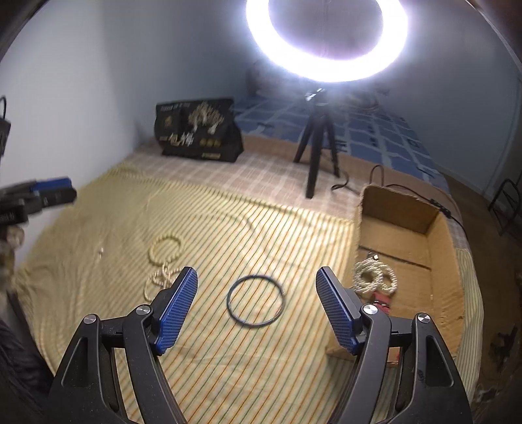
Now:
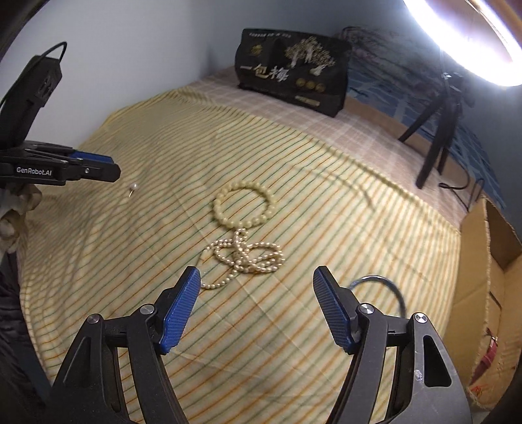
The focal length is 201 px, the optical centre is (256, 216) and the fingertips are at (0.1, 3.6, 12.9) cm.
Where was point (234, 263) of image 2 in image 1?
[163, 284]
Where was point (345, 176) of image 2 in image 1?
[233, 212]
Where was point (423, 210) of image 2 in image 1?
[303, 216]
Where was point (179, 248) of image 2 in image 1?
[134, 281]
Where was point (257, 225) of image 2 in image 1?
[174, 260]
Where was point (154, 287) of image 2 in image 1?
[124, 307]
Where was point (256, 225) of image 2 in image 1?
[173, 260]
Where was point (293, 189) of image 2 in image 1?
[195, 231]
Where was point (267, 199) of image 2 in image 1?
[179, 242]
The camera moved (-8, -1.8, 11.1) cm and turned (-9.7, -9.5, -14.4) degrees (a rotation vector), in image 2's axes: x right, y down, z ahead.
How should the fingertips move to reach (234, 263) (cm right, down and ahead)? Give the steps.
In image 1: (163, 284)
Lens distortion: too large to triangulate
Estimated depth ~ 15.8 cm
Right of the camera = (x - centre x) * depth / focal length = (234 - 256) * 15.8 / 201 = -1.7 cm
Down from the camera = (y - centre y) * depth / focal length = (263 - 216) * 15.8 / 201 = 3.7 cm
From the fingertips = (right, down, depth) - fingertips = (-1.7, 3.7, 15.8) - (0.1, 3.6, 12.9) = (-1.8, 0.1, 2.9) cm
Is that point where the fingertips would close? no
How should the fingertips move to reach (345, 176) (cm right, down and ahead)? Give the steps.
In image 1: (233, 212)
Lens distortion: too large to triangulate
Estimated depth ~ 21.9 cm
Right of the camera ~ 10.5 cm
Down from the camera ~ -4.7 cm
From the fingertips = (right, down, depth) - fingertips = (10.5, -4.7, 21.9) - (0.1, 3.6, 12.9) = (10.4, -8.3, 9.0) cm
Is that point where the fingertips would close? no
